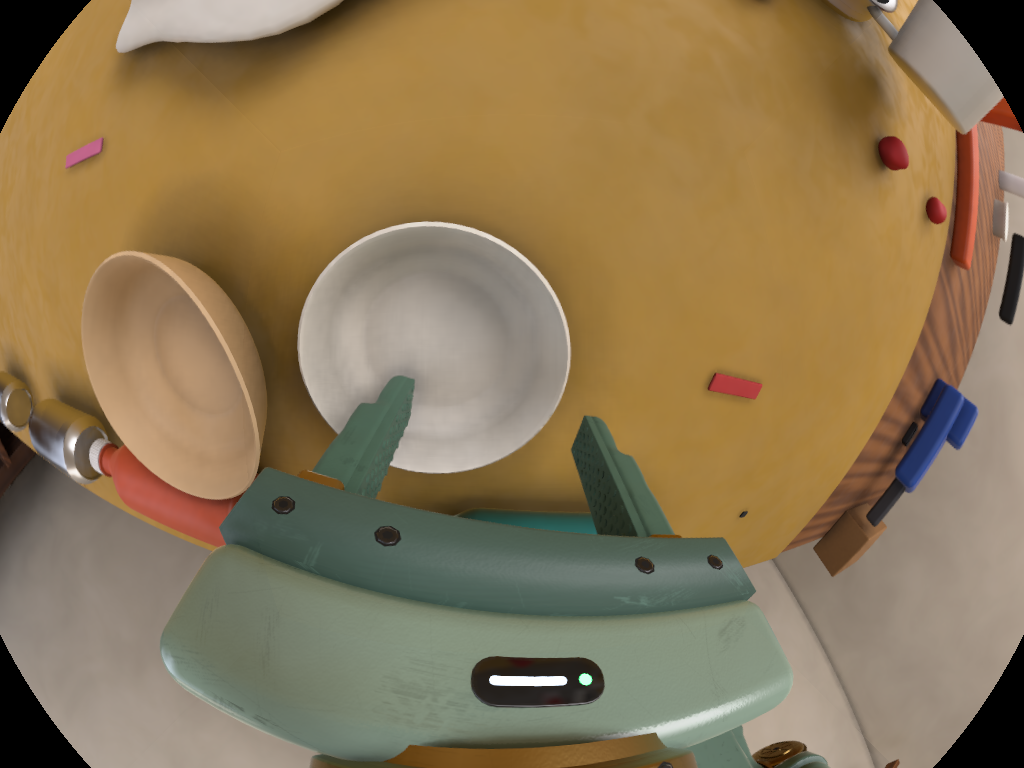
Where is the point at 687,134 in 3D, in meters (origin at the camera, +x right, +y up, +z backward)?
(0.080, 0.114, -0.113)

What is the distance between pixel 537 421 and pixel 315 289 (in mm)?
103

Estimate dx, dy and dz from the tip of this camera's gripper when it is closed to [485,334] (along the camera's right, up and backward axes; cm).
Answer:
(-0.5, 3.6, 0.5)

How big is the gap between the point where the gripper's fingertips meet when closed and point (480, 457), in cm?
2.1

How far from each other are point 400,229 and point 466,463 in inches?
4.05

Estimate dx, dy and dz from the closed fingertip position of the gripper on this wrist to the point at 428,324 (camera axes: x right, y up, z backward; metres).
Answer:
(-0.029, 0.040, 0.011)

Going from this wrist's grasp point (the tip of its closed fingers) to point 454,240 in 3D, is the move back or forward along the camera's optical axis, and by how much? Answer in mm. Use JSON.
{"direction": "back", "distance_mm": 40}

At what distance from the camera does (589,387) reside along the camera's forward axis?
0.17 m

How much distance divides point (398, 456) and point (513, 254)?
10.2 centimetres

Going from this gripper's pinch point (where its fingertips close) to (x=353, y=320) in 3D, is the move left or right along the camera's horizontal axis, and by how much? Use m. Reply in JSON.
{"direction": "left", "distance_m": 0.061}

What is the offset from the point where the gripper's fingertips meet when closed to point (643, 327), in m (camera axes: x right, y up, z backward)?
(0.072, 0.043, -0.009)

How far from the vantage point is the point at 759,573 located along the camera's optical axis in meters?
1.27

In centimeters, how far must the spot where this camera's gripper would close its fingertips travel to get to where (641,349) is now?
8.1

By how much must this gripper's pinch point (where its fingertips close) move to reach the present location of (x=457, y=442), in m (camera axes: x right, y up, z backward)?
(-0.019, -0.013, -0.008)

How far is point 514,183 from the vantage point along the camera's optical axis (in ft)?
0.40

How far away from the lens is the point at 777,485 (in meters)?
0.26

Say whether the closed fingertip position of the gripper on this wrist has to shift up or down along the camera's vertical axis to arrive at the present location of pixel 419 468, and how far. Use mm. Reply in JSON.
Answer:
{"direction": "down", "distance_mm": 24}

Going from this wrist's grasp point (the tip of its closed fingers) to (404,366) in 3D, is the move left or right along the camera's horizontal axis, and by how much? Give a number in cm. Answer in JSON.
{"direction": "left", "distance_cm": 4.2}

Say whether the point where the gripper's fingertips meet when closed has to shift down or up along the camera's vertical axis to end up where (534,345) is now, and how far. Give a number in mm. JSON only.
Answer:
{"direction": "up", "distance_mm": 31}

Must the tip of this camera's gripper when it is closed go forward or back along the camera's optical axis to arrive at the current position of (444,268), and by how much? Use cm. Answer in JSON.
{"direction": "back", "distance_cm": 2.2}
